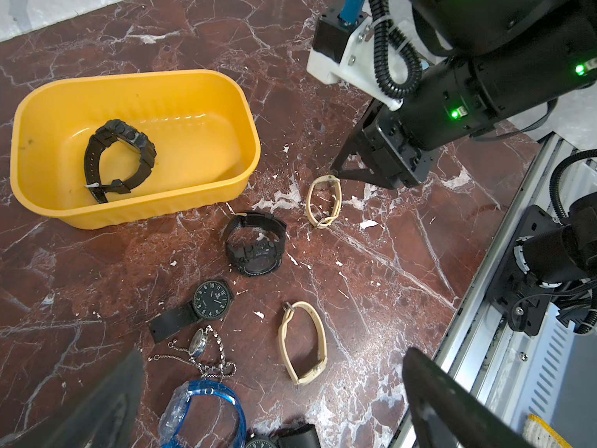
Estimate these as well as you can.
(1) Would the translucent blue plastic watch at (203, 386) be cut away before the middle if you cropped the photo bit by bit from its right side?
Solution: No
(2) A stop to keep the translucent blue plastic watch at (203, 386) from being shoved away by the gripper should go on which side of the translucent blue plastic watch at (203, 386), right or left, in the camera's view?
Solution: Left
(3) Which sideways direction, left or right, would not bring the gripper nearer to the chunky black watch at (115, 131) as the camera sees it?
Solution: Right
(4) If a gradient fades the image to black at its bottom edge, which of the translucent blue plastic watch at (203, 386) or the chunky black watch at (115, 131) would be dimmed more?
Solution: The translucent blue plastic watch
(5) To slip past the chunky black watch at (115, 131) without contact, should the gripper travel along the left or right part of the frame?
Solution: Right
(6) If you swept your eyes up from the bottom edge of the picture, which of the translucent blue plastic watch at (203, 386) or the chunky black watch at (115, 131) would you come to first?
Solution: The translucent blue plastic watch
